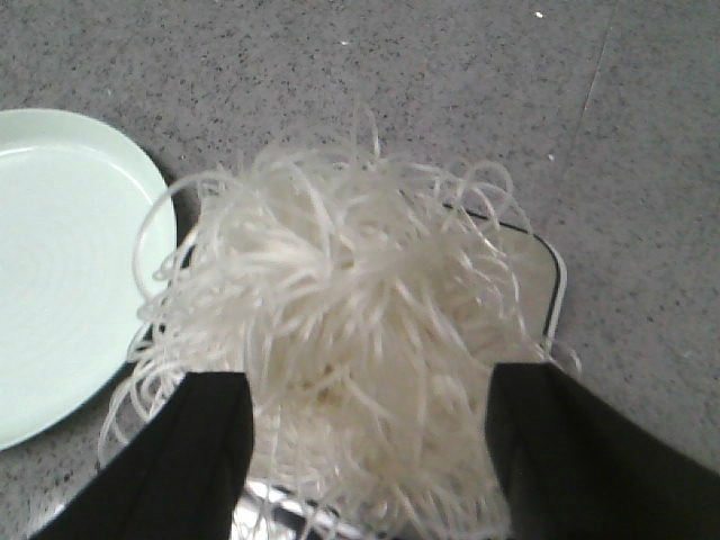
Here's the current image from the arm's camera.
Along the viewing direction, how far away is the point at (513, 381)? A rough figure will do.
Roughly 10 cm.

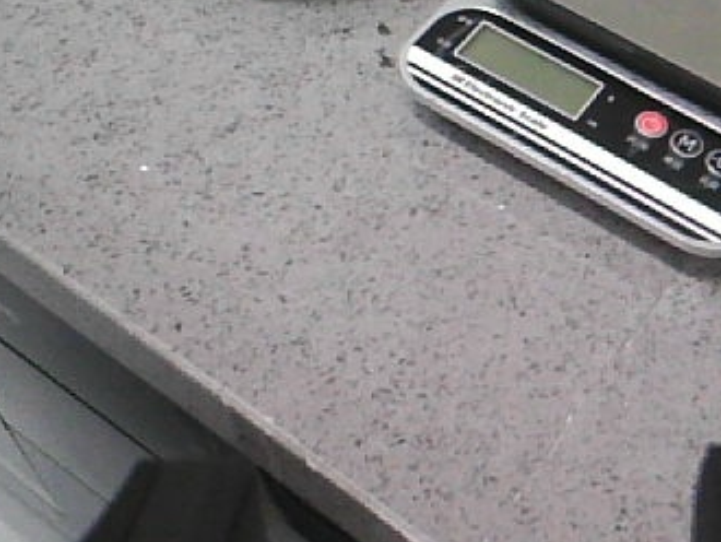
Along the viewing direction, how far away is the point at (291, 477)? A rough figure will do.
Roughly 35 cm.

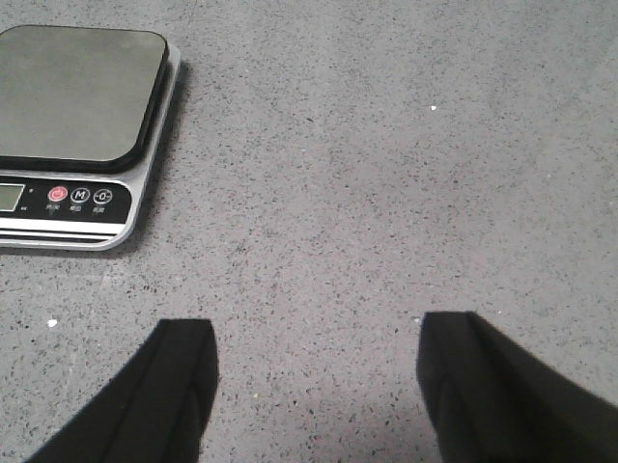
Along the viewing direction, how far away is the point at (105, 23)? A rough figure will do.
Roughly 46 cm.

